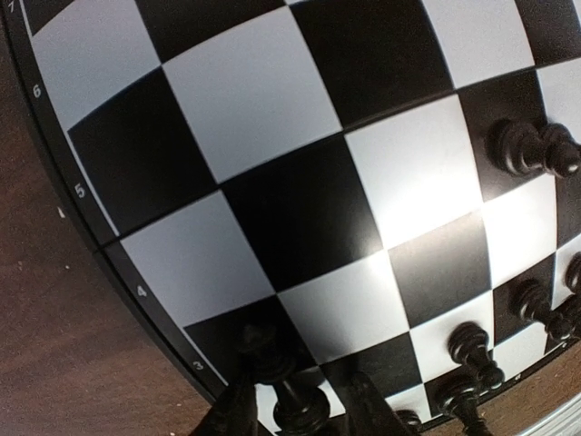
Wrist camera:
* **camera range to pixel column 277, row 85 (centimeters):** 6.3
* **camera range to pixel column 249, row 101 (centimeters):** 6.3
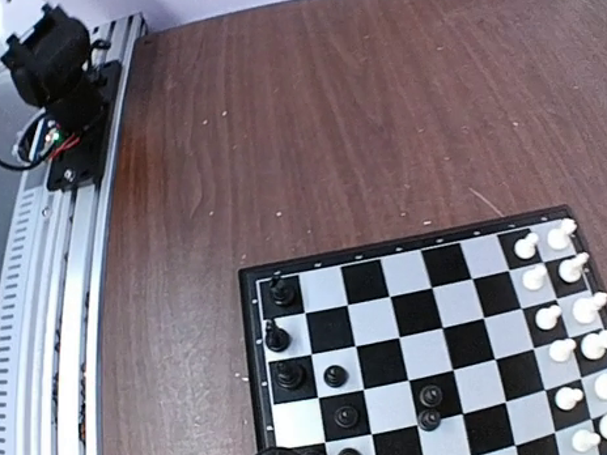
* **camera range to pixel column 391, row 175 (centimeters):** 38.9
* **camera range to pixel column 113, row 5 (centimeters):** 56.9
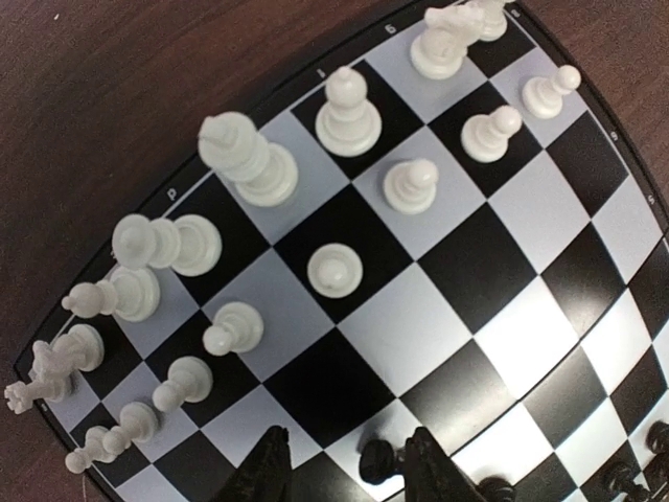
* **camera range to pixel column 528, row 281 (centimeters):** 10.8
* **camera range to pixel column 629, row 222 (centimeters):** 10.8
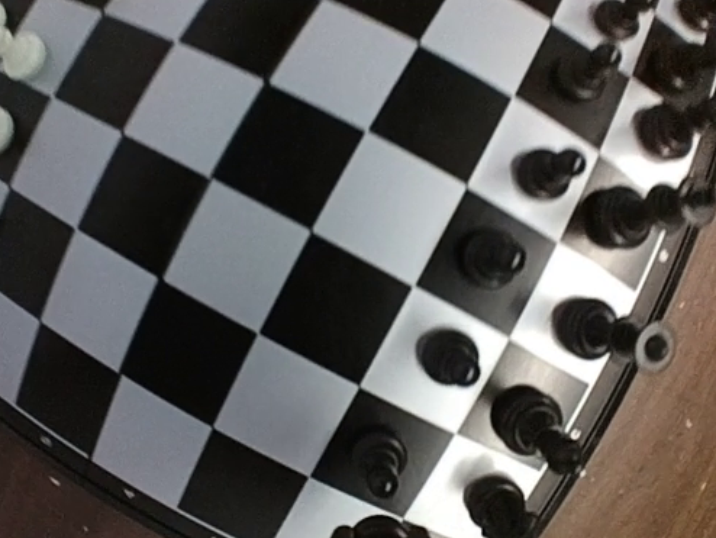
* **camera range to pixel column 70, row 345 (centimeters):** 13.1
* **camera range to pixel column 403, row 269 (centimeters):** 13.2
